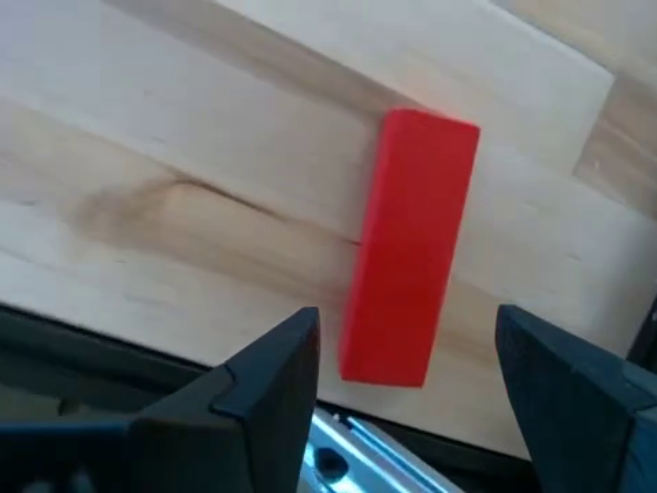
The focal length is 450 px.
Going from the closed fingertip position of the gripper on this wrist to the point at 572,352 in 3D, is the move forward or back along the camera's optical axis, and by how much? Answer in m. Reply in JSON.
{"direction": "back", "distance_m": 0.033}

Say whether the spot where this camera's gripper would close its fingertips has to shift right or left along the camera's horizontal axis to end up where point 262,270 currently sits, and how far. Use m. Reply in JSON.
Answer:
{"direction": "left", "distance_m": 0.041}

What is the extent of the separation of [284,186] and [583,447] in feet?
0.32

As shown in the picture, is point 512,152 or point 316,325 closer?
point 316,325

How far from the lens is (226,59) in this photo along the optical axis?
124 millimetres

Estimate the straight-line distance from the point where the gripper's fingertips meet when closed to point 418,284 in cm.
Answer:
2.1

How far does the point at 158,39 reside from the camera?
0.400 ft

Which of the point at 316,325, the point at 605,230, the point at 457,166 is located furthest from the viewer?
the point at 605,230

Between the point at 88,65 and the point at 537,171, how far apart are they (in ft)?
0.44

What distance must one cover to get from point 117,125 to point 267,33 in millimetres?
48

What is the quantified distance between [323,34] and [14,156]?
8.8 centimetres

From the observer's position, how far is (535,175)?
13.8 centimetres

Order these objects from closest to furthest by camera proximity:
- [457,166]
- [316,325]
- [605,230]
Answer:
[316,325]
[457,166]
[605,230]

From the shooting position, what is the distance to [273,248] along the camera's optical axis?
134mm

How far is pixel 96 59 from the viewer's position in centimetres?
12.2

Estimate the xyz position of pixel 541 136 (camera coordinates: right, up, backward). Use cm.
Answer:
(6.8, 3.5, -13.6)

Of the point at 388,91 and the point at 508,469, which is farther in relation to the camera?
the point at 508,469

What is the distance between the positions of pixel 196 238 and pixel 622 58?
5.70 inches

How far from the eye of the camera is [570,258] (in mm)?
144

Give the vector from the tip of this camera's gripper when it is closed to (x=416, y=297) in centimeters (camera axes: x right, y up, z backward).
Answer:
(0.5, 0.4, -2.0)

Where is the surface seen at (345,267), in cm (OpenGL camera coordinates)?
(0.6, -0.7, -13.7)

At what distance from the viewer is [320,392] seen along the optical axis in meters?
0.14

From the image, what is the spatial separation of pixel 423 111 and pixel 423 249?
4.2 cm

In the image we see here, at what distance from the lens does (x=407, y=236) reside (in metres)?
0.12

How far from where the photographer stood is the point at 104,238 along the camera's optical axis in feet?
0.42

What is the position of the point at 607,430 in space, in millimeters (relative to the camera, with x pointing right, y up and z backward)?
(41, -27, -61)
